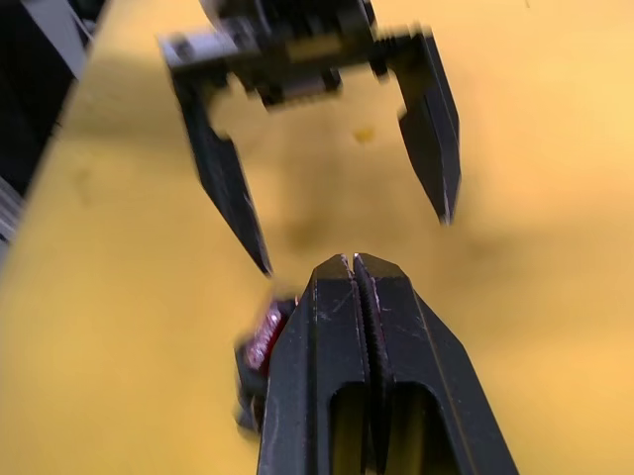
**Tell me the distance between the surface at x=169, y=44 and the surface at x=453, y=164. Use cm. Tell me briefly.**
The straight-line distance between the surface at x=169, y=44 and the surface at x=453, y=164 is 11.5 cm.

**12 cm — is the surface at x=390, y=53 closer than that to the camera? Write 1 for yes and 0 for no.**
0

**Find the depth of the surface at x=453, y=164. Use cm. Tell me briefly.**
From the lens, the surface at x=453, y=164 is about 14.7 cm away.

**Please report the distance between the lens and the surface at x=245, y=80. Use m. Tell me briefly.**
From the lens, the surface at x=245, y=80 is about 0.159 m away.

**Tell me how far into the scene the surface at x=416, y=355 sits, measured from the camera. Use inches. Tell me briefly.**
The range from the camera to the surface at x=416, y=355 is 2.4 in.

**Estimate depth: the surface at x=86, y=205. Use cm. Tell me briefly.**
The camera is separated from the surface at x=86, y=205 by 20.3 cm.

